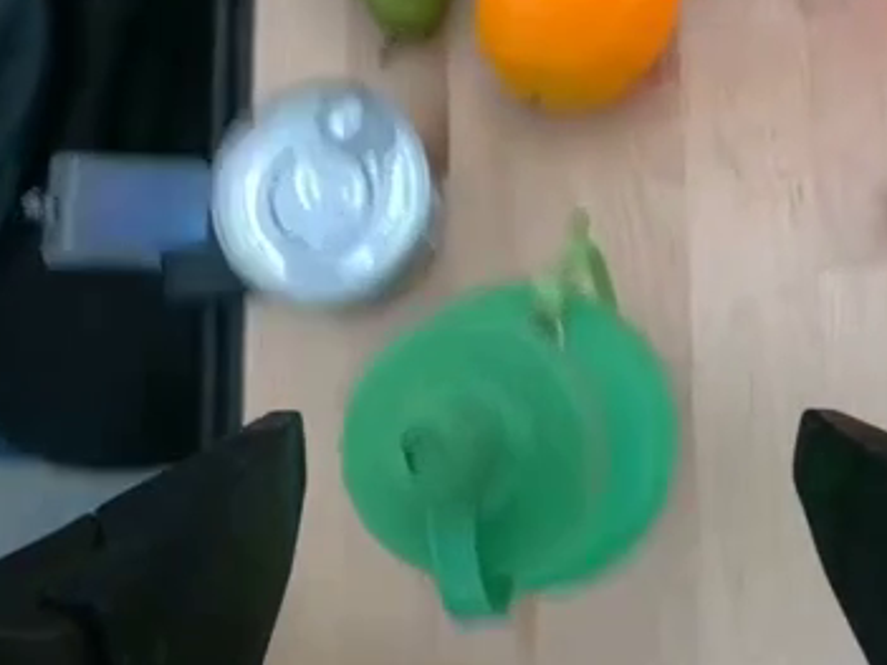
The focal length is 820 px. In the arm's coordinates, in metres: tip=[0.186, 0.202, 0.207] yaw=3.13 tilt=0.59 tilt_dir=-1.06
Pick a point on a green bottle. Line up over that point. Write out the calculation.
Green bottle: pixel (511, 413)
Spot straight below the gripper: (585, 440)
Gap right in the picture ≈ -0.011 m
Gap up in the picture ≈ 0.005 m
Picture right, in the arm's axes = (cos(yaw), sin(yaw)) = (cos(3.13), sin(3.13)) = (-1.000, 0.012)
Picture up, in the arm's axes = (-sin(yaw), cos(yaw)) = (-0.012, -1.000)
Move = gap right × picture right + gap up × picture up = -0.011 × (-1.000, 0.012) + 0.005 × (-0.012, -1.000) = (0.011, -0.005) m
Goal = tip + move = (0.186, 0.202) + (0.011, -0.005) = (0.197, 0.197) m
Length of the move = √(0.011² + (-0.005)²) = 0.012 m
Already lined up (within 0.02 m)? 0.012 < 0.02, so yes
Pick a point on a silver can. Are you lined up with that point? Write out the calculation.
Silver can: pixel (327, 203)
Spot straight below the gripper: (585, 440)
Gap right in the picture ≈ -0.117 m
Gap up in the picture ≈ 0.084 m
Picture right, in the arm's axes = (cos(yaw), sin(yaw)) = (cos(3.13), sin(3.13)) = (-1.000, 0.012)
Picture up, in the arm's axes = (-sin(yaw), cos(yaw)) = (-0.012, -1.000)
Move = gap right × picture right + gap up × picture up = -0.117 × (-1.000, 0.012) + 0.084 × (-0.012, -1.000) = (0.116, -0.085) m
Goal = tip + move = (0.186, 0.202) + (0.116, -0.085) = (0.302, 0.117) m
Length of the move = √(0.116² + (-0.085)²) = 0.144 m
Lined up (within 0.02 m)? 0.144 ≥ 0.02, so no
